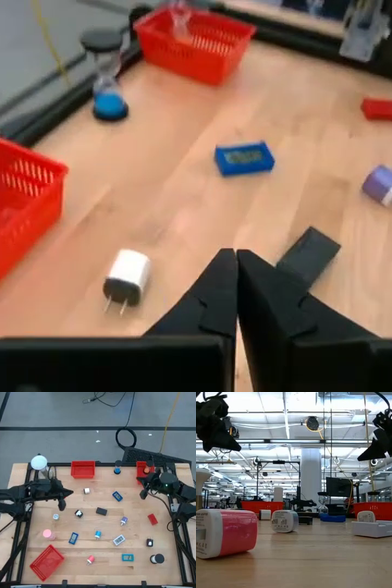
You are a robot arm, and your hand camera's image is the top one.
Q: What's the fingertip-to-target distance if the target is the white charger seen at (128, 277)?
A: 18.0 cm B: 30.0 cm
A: A
